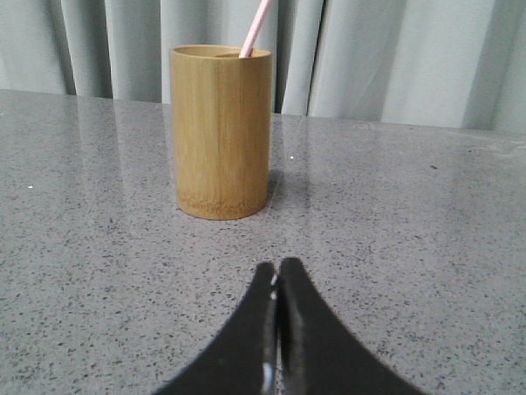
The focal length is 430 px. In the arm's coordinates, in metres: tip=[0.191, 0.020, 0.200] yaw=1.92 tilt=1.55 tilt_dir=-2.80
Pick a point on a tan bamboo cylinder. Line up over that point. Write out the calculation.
Tan bamboo cylinder: at (221, 133)
Spot straight below the gripper: below the image
Error right in the image ≈ -0.045 m
Error up in the image ≈ 0.210 m
Image right, in the arm's axes = (cos(yaw), sin(yaw)) = (cos(1.92), sin(1.92)) = (-0.342, 0.940)
Image up, in the arm's axes = (-sin(yaw), cos(yaw)) = (-0.940, -0.342)
Move = error right × image right + error up × image up = -0.045 × (-0.342, 0.940) + 0.210 × (-0.940, -0.342) = (-0.182, -0.114) m
Target = tip + move = (0.191, 0.020) + (-0.182, -0.114) = (0.009, -0.094) m
Distance to move = √((-0.182)² + (-0.114)²) = 0.215 m
Lined up to begin with (within 0.02 m)? 0.215 ≥ 0.02, so no
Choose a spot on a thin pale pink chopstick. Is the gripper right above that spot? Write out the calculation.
Thin pale pink chopstick: at (259, 15)
Spot straight below the gripper: below the image
Error right in the image ≈ -0.018 m
Error up in the image ≈ 0.286 m
Image right, in the arm's axes = (cos(yaw), sin(yaw)) = (cos(1.92), sin(1.92)) = (-0.342, 0.940)
Image up, in the arm's axes = (-sin(yaw), cos(yaw)) = (-0.940, -0.342)
Move = error right × image right + error up × image up = -0.018 × (-0.342, 0.940) + 0.286 × (-0.940, -0.342) = (-0.263, -0.115) m
Target = tip + move = (0.191, 0.020) + (-0.263, -0.115) = (-0.072, -0.095) m
Distance to move = √((-0.263)² + (-0.115)²) = 0.287 m
Lined up (within 0.02 m)? 0.287 ≥ 0.02, so no
